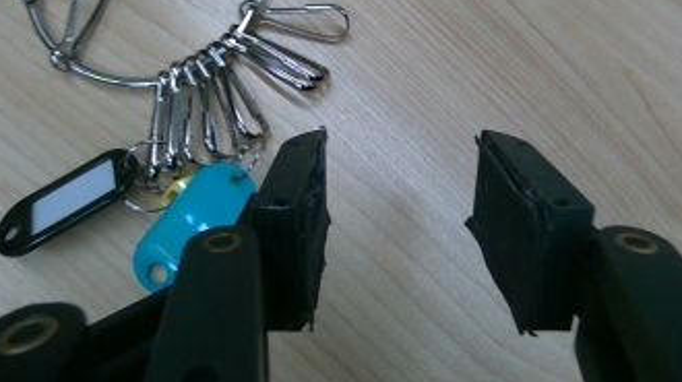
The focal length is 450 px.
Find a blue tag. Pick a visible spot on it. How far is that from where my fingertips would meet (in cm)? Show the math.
Where the fingertips would meet: pixel (400, 172), depth: about 11.2 cm
Blue tag: pixel (209, 205), depth: about 13.4 cm
Forward = object depth - fingertip depth = 13.4 - 11.2 = 2.2 cm
Right of the fingertips: about -5.5 cm
Down from the fingertips: about 1.2 cm
Total distance = sqrt(forward^2 + right^2 + down^2) = sqrt(2.2^2 + (-5.5)^2 + 1.2^2) = 6.0 cm
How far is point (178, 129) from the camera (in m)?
0.150
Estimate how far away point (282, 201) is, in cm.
7.6
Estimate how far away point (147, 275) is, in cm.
12.3
